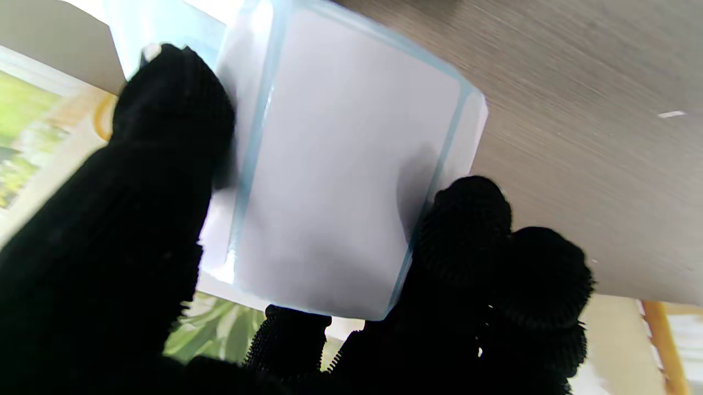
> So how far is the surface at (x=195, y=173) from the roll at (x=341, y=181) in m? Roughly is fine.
approx. 0.04 meters
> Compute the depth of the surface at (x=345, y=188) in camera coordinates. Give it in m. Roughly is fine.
approx. 0.09 meters
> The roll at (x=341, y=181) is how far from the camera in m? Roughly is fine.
approx. 0.08 meters
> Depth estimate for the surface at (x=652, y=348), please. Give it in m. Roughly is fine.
approx. 0.42 meters
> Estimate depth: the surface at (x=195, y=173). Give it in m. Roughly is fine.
approx. 0.07 meters
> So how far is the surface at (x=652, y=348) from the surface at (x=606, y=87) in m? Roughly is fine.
approx. 0.51 meters
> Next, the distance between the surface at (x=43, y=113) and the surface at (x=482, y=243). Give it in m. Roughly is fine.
approx. 0.55 meters
